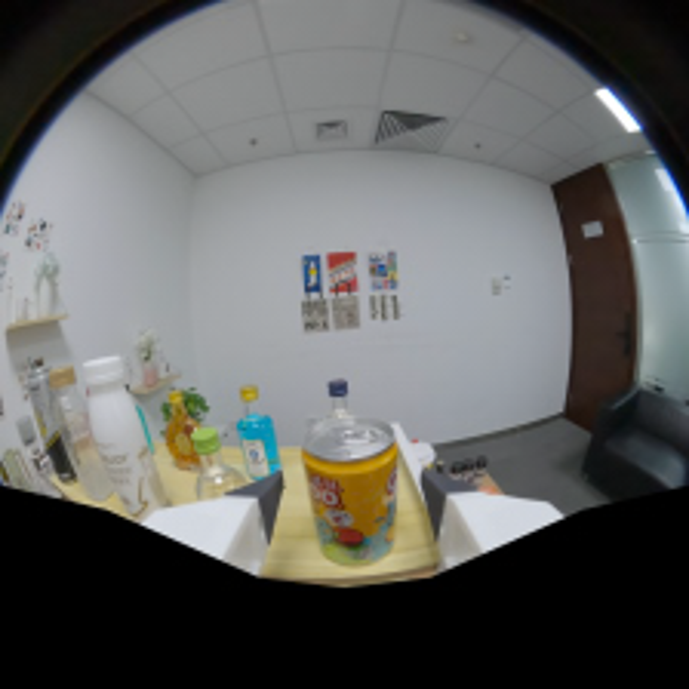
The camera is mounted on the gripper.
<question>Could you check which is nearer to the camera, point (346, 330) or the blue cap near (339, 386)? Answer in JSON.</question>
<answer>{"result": "blue cap near (339, 386)"}</answer>
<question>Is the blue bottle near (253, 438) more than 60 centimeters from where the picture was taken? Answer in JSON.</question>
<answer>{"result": false}</answer>
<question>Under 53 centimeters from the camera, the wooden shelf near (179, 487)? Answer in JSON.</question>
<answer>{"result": true}</answer>
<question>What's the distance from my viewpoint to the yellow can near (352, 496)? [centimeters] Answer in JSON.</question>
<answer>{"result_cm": 12.2}</answer>
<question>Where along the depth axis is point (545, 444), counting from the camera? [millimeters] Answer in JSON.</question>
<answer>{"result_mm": 1775}</answer>
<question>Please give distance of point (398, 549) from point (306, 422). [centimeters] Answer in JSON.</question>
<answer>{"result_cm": 196.0}</answer>
